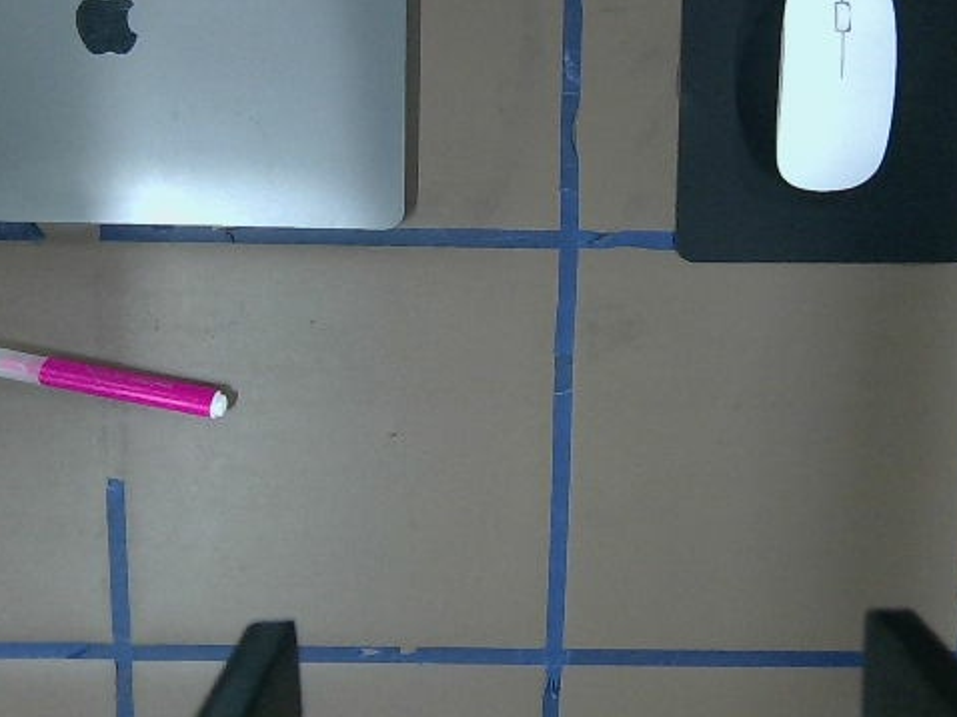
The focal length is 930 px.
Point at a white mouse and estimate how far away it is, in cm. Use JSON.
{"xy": [837, 61], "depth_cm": 46.7}
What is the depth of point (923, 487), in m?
0.526
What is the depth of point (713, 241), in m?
0.502
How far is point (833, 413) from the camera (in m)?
0.518
